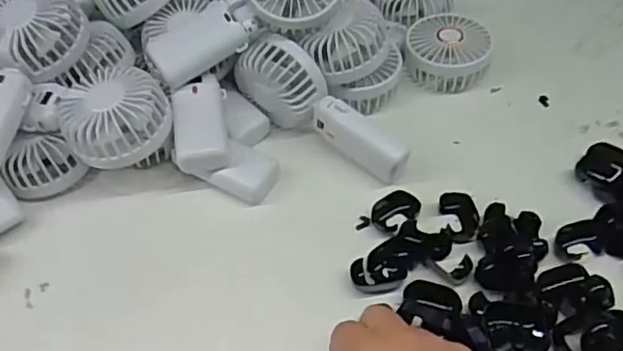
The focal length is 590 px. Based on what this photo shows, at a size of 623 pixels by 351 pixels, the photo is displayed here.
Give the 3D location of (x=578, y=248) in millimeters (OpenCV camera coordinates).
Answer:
(219, 60, 482)

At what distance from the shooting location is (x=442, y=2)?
0.66 metres

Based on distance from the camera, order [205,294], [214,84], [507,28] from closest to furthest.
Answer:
[205,294] < [214,84] < [507,28]

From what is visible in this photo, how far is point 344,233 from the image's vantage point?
1.643ft

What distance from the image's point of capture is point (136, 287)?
47.5cm

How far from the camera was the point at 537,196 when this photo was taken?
51.5 cm

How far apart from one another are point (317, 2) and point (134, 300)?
0.956 ft

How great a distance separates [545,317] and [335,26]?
301mm

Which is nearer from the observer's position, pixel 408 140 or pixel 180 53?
pixel 180 53

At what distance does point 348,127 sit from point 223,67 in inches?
5.55

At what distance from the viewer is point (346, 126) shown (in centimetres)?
51.5

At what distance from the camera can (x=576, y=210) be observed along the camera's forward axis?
0.50 meters

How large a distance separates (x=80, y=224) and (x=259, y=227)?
0.15 meters

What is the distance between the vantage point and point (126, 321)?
0.46 metres

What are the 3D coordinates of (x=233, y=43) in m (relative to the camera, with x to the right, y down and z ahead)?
(-0.068, -0.114, 0.510)

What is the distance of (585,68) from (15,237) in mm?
593

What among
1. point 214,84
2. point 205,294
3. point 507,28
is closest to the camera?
point 205,294

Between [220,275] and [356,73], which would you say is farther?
[356,73]

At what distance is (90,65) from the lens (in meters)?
0.53

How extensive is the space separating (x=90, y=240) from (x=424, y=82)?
0.36 meters

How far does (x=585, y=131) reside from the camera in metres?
0.58

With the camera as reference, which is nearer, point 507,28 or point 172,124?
point 172,124

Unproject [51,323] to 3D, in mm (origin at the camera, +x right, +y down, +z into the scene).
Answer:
(-200, 114, 452)
